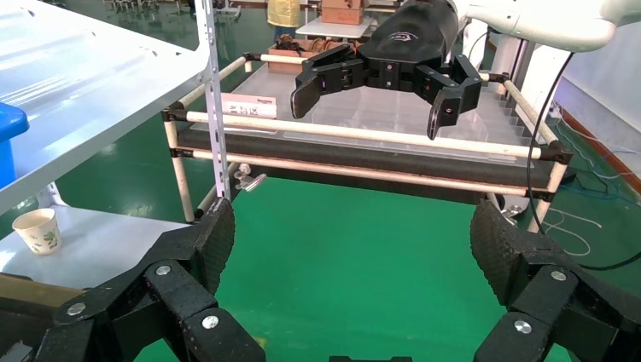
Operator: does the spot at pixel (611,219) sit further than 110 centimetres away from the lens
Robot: yes
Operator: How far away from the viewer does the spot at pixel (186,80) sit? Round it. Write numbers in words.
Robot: fifty-nine centimetres
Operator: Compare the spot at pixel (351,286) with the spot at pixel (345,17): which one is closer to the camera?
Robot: the spot at pixel (351,286)
